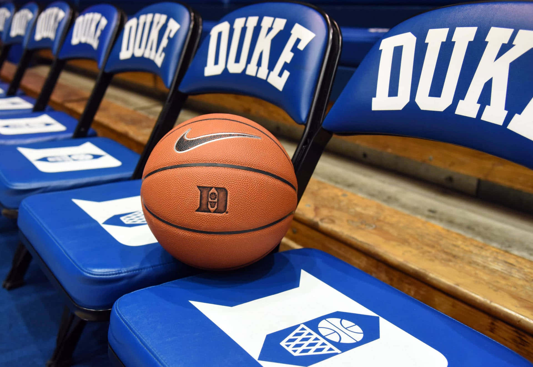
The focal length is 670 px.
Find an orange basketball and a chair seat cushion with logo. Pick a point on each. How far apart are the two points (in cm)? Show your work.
Orange basketball: pixel (218, 191), depth ≈ 102.2 cm
Chair seat cushion with logo: pixel (98, 242), depth ≈ 114.8 cm
Offset in the image plane ≈ 23.4 cm
Depth offset = 114.8 - 102.2 = 12.6 cm
Straight-line distance = √(offset in the image plane² + depth offset²) = √(23.4² + 12.6²) = 26.6 cm
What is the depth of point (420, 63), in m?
1.131
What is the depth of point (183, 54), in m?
1.623
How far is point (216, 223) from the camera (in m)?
1.021
